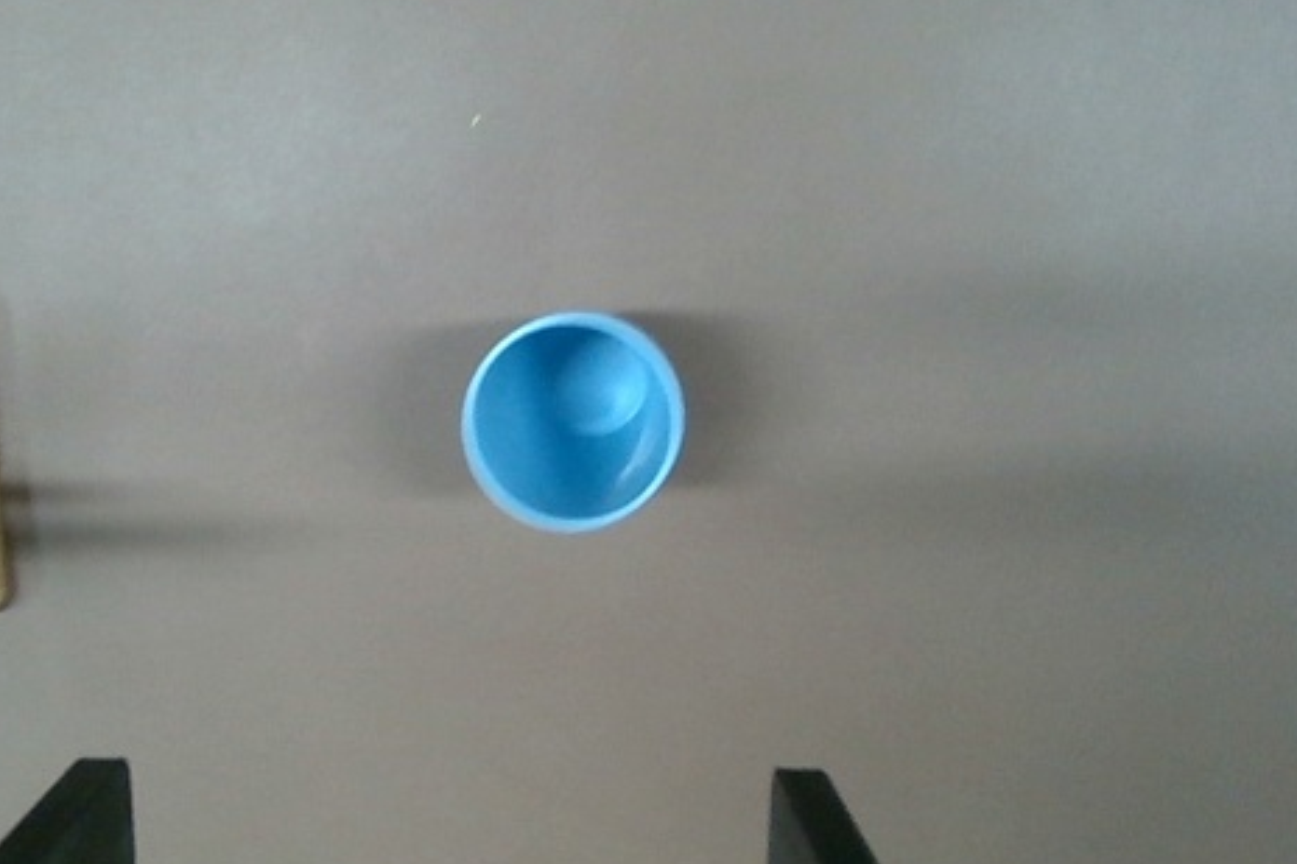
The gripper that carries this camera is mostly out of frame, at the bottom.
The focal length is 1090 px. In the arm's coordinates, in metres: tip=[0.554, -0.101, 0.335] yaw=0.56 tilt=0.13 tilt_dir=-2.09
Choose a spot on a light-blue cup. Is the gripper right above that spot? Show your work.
Light-blue cup: at (577, 401)
Where the gripper would land: (575, 461)
Gap right in the image ≈ -0.001 m
Gap up in the image ≈ 0.021 m
Image right, in the arm's axes = (cos(yaw), sin(yaw)) = (cos(0.56), sin(0.56)) = (0.847, 0.531)
Image up, in the arm's axes = (-sin(yaw), cos(yaw)) = (-0.531, 0.847)
Move = gap right × image right + gap up × image up = -0.001 × (0.847, 0.531) + 0.021 × (-0.531, 0.847) = (-0.012, 0.017) m
New position = tip + move = (0.554, -0.101) + (-0.012, 0.017) = (0.542, -0.084) m
Length of the move = √((-0.012)² + 0.017²) = 0.021 m
Lined up (within 0.02 m)? 0.021 ≥ 0.02, so no
